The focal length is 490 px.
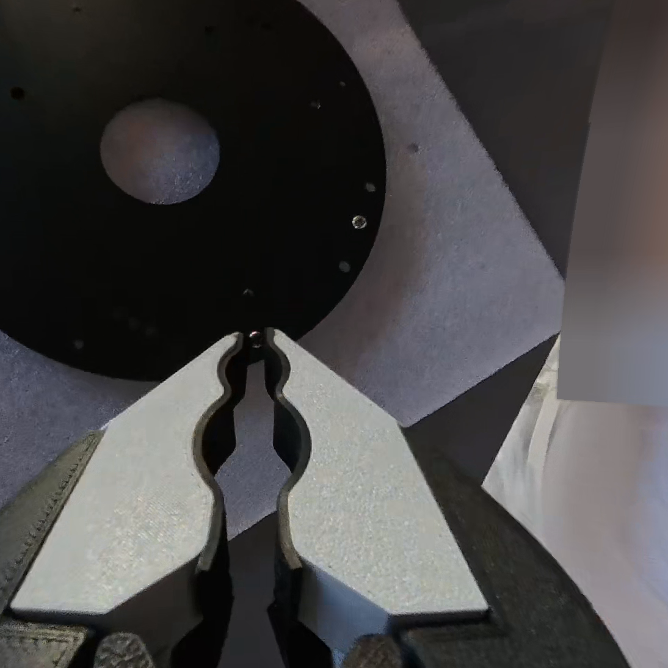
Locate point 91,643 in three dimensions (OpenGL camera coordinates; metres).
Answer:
(-0.030, -0.039, -0.054)

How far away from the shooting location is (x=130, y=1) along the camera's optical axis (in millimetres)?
179

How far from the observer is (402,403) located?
0.592 ft

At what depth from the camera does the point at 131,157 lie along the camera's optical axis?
0.550ft

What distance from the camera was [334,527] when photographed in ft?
0.243

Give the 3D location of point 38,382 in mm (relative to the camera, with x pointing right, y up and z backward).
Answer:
(-95, -16, -145)

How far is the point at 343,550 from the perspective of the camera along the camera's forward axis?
0.070 metres

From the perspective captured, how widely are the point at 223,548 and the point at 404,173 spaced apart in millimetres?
163

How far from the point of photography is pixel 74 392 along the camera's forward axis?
148 millimetres

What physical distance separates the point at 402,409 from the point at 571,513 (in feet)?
0.504

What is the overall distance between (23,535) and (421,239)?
166 mm

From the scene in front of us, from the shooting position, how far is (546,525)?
0.945 ft

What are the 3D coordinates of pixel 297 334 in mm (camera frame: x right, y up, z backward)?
(-14, -1, -167)

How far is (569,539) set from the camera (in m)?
0.274

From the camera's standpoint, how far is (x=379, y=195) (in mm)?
187
